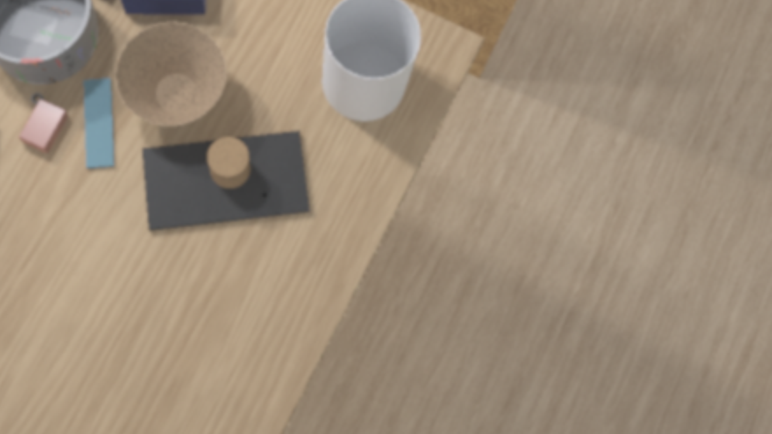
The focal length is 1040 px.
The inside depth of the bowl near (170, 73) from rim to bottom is 0.064 m.
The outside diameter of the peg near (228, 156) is 0.045 m.
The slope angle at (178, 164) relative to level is 0 degrees.
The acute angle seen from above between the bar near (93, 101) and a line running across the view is 84 degrees.
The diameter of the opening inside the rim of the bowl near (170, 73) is 0.122 m.
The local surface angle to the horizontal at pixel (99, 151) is 0 degrees.
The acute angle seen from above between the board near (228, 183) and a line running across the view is 8 degrees.
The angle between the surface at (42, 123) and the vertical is 90 degrees.
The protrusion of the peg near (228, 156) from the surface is 0.048 m.
